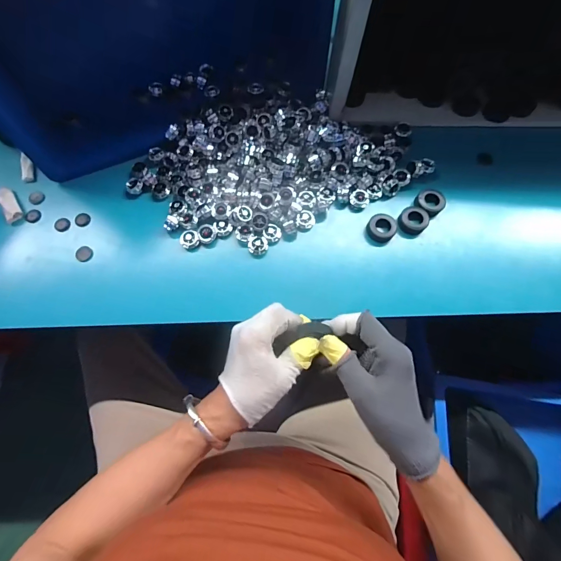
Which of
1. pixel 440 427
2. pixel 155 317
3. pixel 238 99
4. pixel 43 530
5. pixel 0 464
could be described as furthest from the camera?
pixel 0 464

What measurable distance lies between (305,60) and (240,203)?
0.846ft

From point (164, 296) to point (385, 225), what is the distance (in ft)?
1.03

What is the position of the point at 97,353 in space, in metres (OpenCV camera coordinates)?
(-0.329, 0.126, 0.592)

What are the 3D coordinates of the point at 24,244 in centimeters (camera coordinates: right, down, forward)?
(-36.1, -5.2, 44.1)

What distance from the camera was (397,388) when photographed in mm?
344

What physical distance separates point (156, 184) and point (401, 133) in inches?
14.92

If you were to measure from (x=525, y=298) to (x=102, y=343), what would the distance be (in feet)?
2.12

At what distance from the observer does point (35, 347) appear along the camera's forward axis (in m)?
1.17

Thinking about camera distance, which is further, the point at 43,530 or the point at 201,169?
the point at 201,169

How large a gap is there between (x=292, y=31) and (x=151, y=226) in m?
0.36

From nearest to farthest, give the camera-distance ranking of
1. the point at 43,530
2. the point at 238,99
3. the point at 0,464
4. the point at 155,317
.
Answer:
the point at 43,530
the point at 155,317
the point at 238,99
the point at 0,464

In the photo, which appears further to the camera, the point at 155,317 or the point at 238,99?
the point at 238,99

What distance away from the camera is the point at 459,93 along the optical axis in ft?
1.66

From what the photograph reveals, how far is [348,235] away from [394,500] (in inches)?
15.08

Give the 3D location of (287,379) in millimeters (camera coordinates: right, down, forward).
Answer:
(6, 99, 355)

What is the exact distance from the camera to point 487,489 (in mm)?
563

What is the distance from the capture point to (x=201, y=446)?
35.1cm

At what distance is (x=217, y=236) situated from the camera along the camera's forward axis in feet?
1.49

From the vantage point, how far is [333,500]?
15.30 inches

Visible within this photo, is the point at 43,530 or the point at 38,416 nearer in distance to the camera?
the point at 43,530

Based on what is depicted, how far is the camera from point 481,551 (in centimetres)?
32.5

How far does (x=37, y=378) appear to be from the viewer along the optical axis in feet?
4.03
